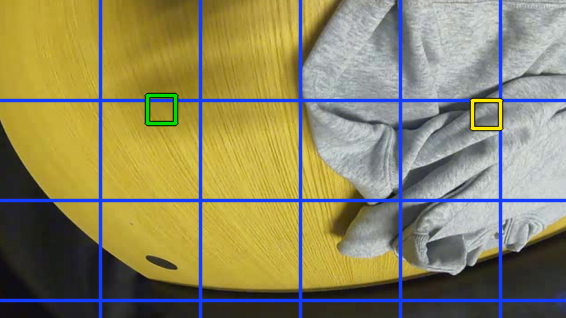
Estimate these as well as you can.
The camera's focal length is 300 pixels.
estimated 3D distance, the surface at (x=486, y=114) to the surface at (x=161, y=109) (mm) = 233
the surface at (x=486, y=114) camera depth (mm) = 153
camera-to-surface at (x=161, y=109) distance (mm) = 211
